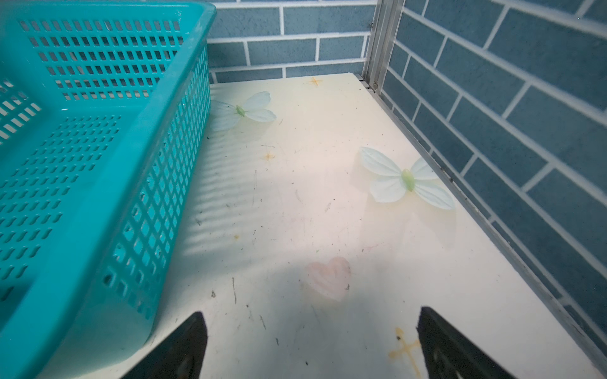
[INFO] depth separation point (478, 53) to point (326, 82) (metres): 0.13
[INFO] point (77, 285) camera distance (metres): 0.07
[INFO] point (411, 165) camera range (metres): 0.26
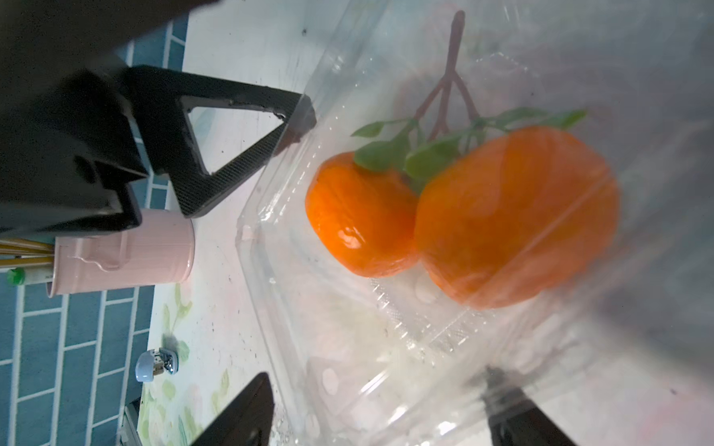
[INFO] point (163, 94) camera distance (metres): 0.11
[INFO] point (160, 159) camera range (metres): 0.12
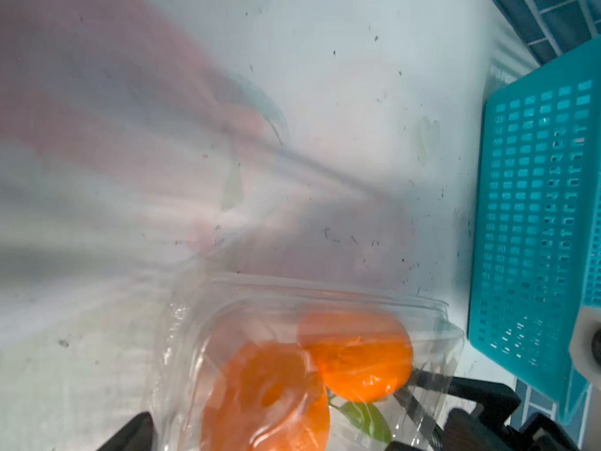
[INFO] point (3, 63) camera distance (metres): 0.11
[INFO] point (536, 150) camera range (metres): 0.29
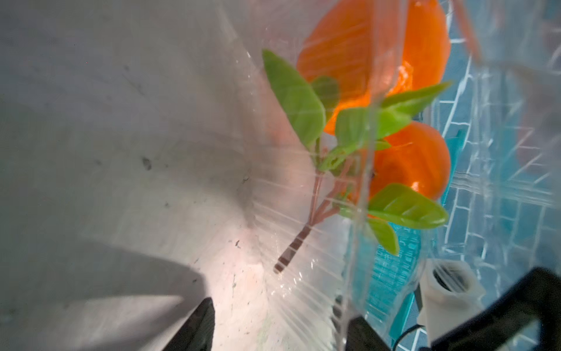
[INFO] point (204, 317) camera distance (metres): 0.08
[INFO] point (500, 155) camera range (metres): 0.49
